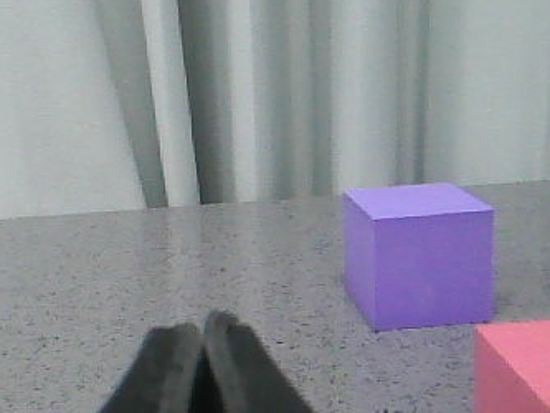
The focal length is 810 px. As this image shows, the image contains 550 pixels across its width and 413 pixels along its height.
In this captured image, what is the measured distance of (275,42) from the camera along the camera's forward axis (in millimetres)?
665

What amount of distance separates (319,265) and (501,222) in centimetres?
15.4

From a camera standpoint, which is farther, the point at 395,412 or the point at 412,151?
the point at 412,151

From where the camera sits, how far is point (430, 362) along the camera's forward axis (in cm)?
38.7

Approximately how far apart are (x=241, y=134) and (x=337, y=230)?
13.8 centimetres

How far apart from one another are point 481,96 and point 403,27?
3.37 inches

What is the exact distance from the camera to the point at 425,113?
0.71m

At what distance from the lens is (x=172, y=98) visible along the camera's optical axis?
0.65m

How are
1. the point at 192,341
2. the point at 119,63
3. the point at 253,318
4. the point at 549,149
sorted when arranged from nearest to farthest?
the point at 192,341, the point at 253,318, the point at 119,63, the point at 549,149

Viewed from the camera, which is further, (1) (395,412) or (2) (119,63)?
(2) (119,63)

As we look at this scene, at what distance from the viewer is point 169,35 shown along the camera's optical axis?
634 mm

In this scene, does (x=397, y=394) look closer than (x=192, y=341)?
No

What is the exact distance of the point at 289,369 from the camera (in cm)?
38.4

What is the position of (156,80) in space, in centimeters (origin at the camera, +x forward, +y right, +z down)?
(64.9, -9.6, -10.3)

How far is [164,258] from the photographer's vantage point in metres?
0.54

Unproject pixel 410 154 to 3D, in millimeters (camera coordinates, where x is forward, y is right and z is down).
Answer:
(723, 118, -46)

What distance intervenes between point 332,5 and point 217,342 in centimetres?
57.9

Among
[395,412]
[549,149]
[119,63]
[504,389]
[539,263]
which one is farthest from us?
[549,149]

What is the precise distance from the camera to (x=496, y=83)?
68.2 centimetres

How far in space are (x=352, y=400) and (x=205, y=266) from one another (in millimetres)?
193

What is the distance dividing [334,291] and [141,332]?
117 mm

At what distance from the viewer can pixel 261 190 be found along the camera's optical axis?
68.9cm

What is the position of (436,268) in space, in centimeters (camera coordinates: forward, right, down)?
(41.7, 8.1, 3.1)
